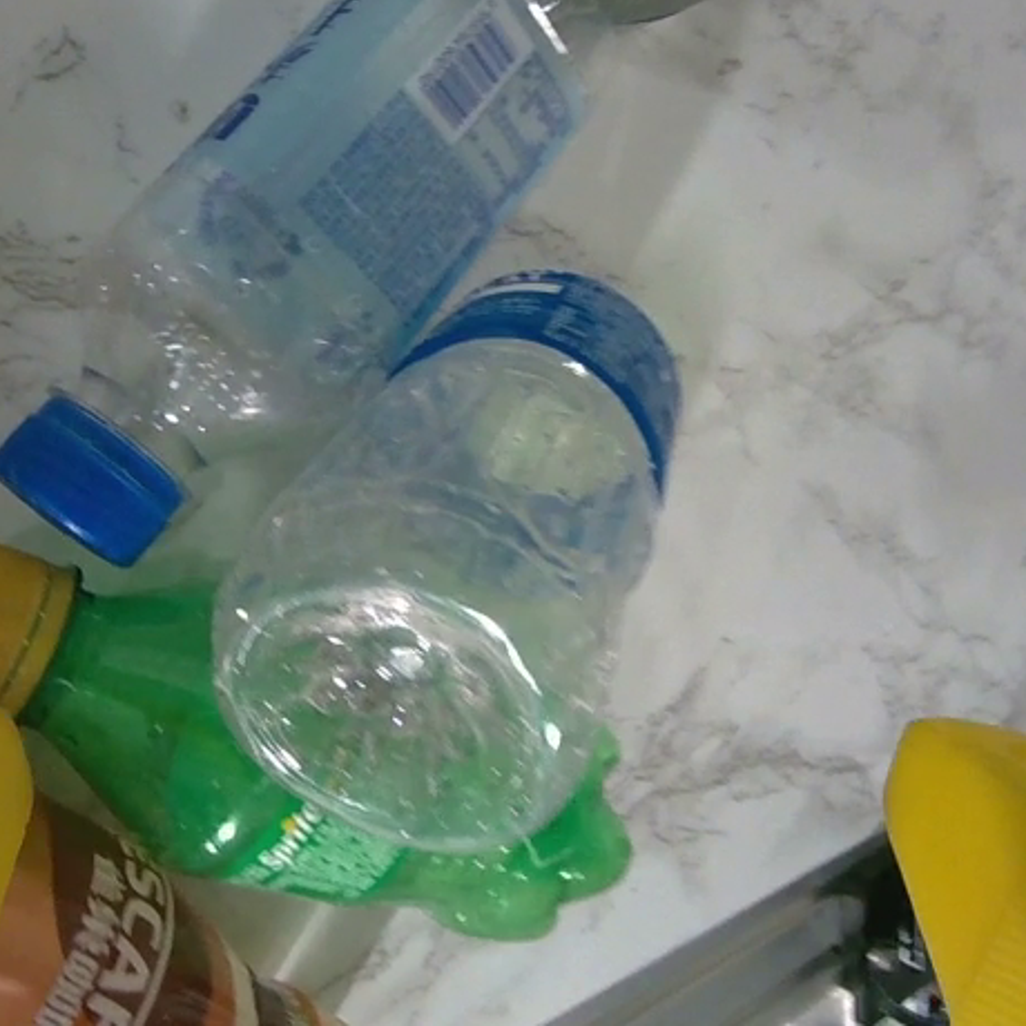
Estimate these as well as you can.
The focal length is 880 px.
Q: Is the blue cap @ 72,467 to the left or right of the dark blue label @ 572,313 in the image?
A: left
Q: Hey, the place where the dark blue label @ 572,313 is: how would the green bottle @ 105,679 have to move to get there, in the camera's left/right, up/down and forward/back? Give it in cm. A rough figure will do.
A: right by 9, up by 7 and forward by 3
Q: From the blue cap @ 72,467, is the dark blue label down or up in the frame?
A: up
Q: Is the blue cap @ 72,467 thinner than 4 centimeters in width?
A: Yep.
